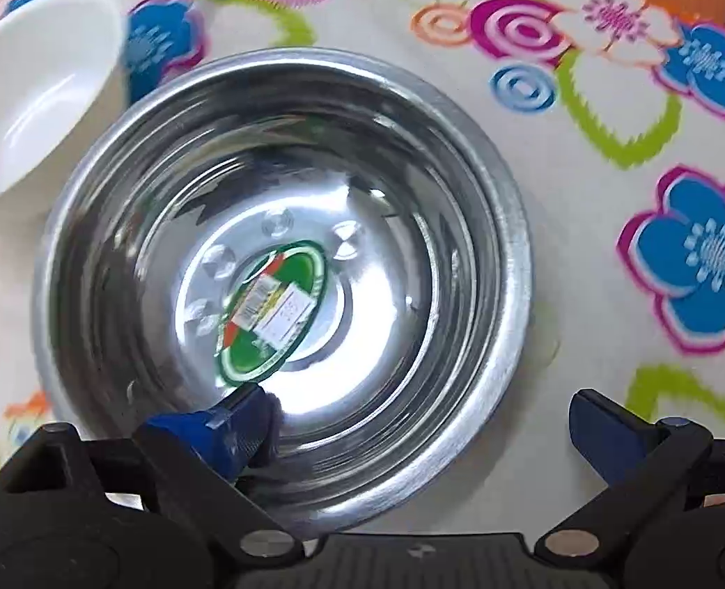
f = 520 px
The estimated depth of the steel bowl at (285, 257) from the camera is 6.2in.
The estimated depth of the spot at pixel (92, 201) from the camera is 5.9in.
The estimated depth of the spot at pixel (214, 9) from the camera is 9.2in.
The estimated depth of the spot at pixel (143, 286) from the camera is 5.8in.
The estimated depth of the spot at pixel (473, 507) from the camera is 6.0in.
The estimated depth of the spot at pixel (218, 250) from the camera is 6.1in.
